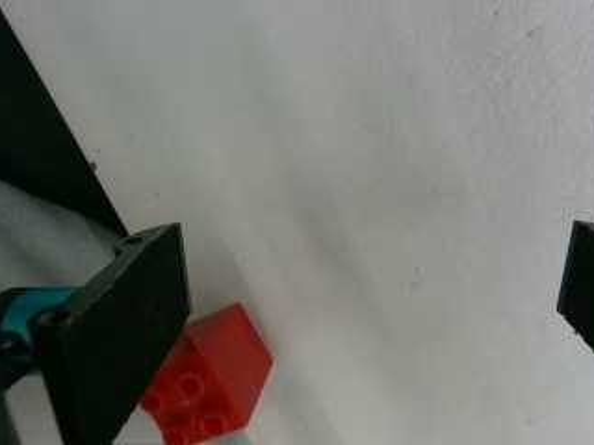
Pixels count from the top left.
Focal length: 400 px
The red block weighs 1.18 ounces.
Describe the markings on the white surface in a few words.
small scattered dark specks
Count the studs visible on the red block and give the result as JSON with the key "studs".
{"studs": 4}
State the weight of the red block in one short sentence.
The red block weighs 1.18 ounces.
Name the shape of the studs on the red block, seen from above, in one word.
round
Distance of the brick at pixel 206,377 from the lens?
0.135 meters
